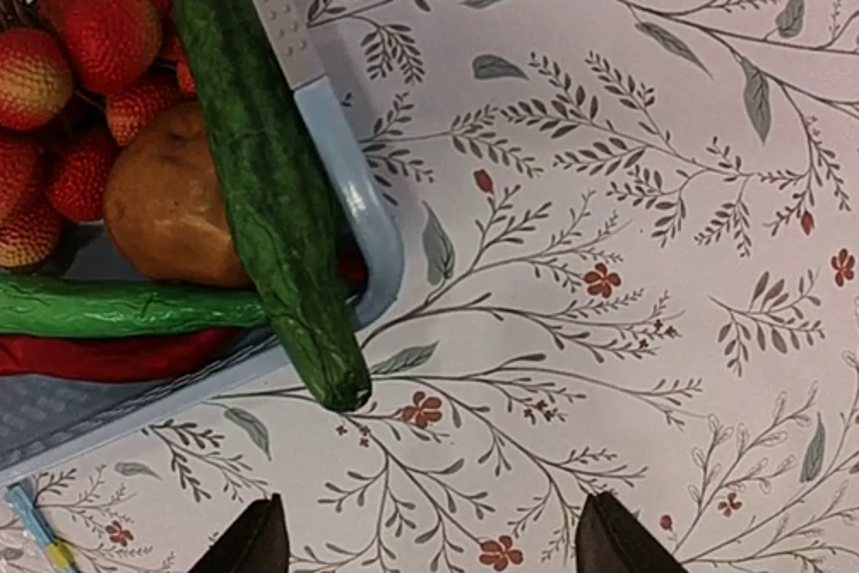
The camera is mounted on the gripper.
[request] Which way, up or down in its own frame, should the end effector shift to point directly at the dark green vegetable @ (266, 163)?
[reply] Move up.
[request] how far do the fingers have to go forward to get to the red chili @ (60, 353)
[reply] 10.6 centimeters forward.
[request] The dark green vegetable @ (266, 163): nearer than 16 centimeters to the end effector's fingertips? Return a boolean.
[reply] True
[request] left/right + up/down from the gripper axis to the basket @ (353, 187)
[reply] You'd move 1.9 centimeters left and 3.2 centimeters up.
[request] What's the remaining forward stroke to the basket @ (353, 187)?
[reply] 7.7 centimeters more.
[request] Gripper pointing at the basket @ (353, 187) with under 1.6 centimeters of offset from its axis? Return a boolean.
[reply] False
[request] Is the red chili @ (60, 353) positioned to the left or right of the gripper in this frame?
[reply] Going by the photo, left.
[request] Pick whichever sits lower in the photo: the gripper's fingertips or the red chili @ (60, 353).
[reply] In the photo, the gripper's fingertips appear lower than the red chili @ (60, 353).
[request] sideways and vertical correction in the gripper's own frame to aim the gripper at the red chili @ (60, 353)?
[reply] It's 15.4 centimeters left and 5.1 centimeters down.
